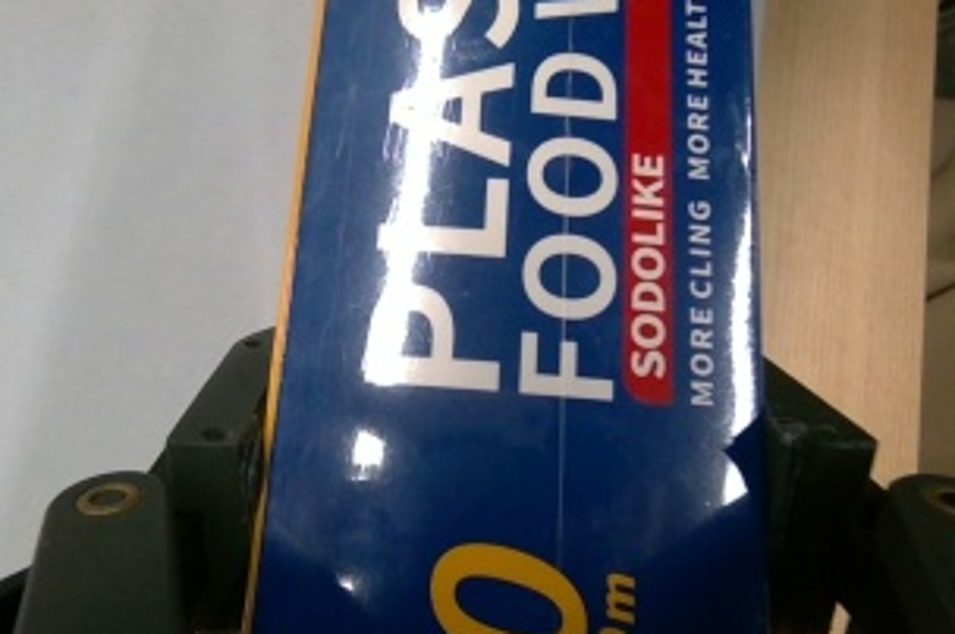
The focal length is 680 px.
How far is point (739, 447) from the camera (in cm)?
7.1
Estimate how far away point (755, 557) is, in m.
0.069
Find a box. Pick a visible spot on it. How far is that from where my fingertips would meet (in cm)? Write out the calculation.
Where the fingertips would meet: pixel (475, 376), depth ≈ 11.2 cm
Box: pixel (510, 585), depth ≈ 6.9 cm
Ahead = object depth − fingertip depth = 6.9 − 11.2 = -4.3 cm
Right of the fingertips ≈ 0.0 cm
Down from the fingertips ≈ 2.1 cm
Distance = √(ahead² + right² + down²) = √((-4.3)² + 0.0² + 2.1²) = 4.8 cm
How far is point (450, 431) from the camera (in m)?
0.074
